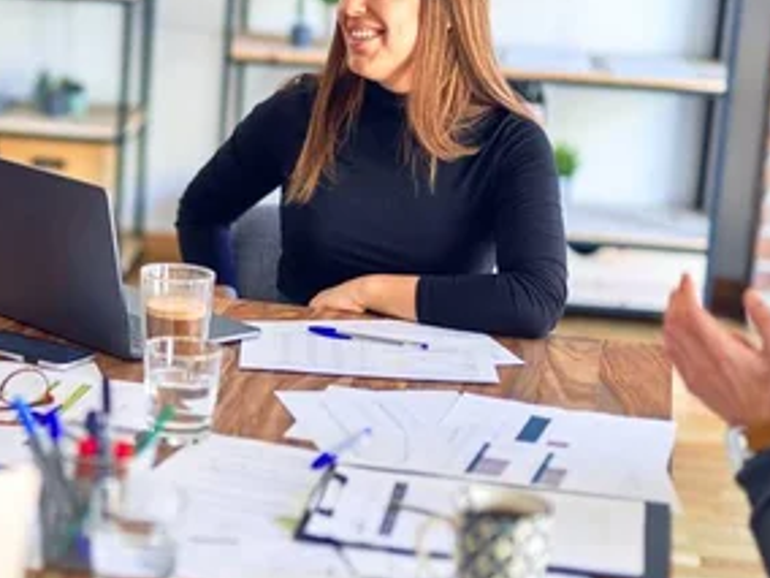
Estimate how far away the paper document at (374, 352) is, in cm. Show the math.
Edges: (239, 347), (509, 365)
Real size across the line of sight ≈ 31.1 cm
Size in pixels = √((509 − 239)² + (365 − 347)²) = 271 px
Focal length ≈ 2120 px
Distance from the camera = focal length × real size ÷ size in pixels = 2120 × 31.1 ÷ 271 = 243.3 cm
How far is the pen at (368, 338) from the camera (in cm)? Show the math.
Edges: (306, 328), (430, 349)
Real size across the line of sight ≈ 15.0 cm
Size in pixels = √((430 − 306)² + (349 − 328)²) = 126 px
Distance from the camera = focal length × real size ÷ size in pixels = 2120 × 15.0 ÷ 126 = 252.4 cm
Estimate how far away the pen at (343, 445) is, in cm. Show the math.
Edges: (310, 467), (370, 432)
Real size across the line of sight ≈ 6.7 cm
Size in pixels = √((370 − 310)² + (467 − 432)²) = 69 px
Distance from the camera = focal length × real size ÷ size in pixels = 2120 × 6.7 ÷ 69 = 205.9 cm
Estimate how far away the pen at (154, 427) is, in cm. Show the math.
Edges: (173, 408), (134, 452)
Real size across the line of sight ≈ 5.4 cm
Size in pixels = √((173 − 134)² + (452 − 408)²) = 59 px
Distance from the camera = focal length × real size ÷ size in pixels = 2120 × 5.4 ÷ 59 = 194.0 cm
